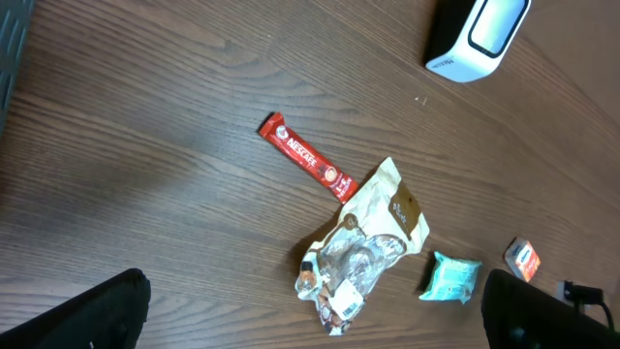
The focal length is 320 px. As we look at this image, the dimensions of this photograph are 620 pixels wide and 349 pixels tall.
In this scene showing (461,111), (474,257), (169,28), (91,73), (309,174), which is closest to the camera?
(91,73)

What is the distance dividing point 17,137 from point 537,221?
2.704 ft

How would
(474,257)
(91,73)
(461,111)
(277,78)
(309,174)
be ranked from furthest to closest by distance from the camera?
(474,257), (461,111), (309,174), (277,78), (91,73)

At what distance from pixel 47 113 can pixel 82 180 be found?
65 mm

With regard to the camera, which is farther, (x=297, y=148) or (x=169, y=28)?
(x=297, y=148)

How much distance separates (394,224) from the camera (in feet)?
1.44

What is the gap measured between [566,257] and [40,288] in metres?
0.95

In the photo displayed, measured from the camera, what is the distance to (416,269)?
50.8 centimetres

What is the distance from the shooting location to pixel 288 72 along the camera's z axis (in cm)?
37.2

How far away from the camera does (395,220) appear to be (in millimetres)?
438

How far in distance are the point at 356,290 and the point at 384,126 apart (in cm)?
22.8

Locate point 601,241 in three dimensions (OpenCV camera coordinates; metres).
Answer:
(0.726, 0.168, 0.780)

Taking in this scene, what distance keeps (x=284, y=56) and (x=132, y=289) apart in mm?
329

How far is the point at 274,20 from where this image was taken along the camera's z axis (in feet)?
1.17

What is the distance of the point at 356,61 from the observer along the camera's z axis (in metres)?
0.41

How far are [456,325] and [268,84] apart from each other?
0.54m

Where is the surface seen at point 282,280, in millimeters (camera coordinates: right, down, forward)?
(-37, 136, 405)

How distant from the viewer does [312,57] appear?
383 mm

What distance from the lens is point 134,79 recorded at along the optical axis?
305 millimetres

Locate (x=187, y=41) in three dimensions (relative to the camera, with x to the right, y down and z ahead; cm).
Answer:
(-12.7, -13.7, 32.1)

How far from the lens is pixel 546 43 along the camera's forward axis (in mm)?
583

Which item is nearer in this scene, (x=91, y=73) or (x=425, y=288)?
(x=91, y=73)

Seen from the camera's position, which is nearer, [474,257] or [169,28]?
[169,28]
